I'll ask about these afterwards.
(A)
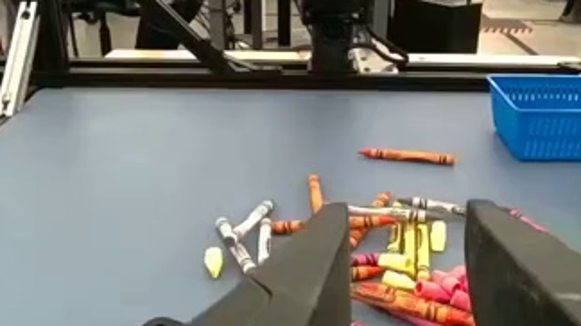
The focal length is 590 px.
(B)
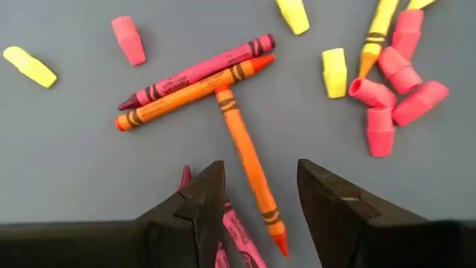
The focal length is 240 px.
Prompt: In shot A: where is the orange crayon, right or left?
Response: Right

